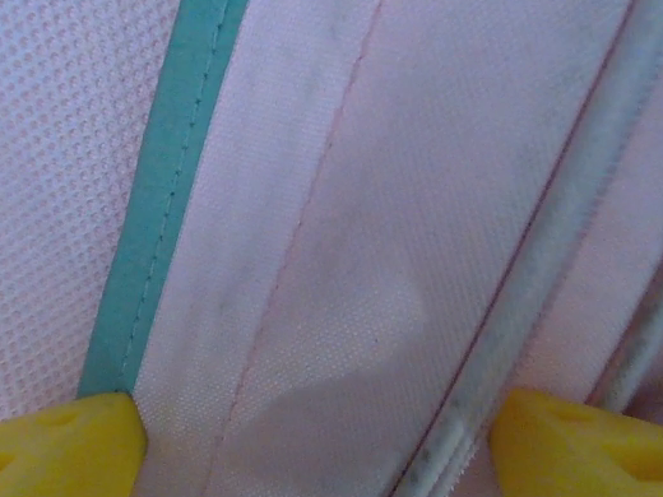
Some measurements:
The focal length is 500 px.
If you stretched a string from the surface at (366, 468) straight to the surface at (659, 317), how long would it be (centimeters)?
5.8 centimetres
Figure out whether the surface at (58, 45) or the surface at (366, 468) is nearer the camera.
the surface at (58, 45)
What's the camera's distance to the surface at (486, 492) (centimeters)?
9.6 centimetres
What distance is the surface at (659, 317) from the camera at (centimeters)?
9.0 centimetres
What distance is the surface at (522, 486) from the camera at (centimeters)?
8.4 centimetres
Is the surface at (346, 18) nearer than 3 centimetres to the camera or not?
no
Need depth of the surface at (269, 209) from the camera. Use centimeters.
8.1 centimetres
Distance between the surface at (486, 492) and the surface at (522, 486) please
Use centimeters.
1.4 centimetres
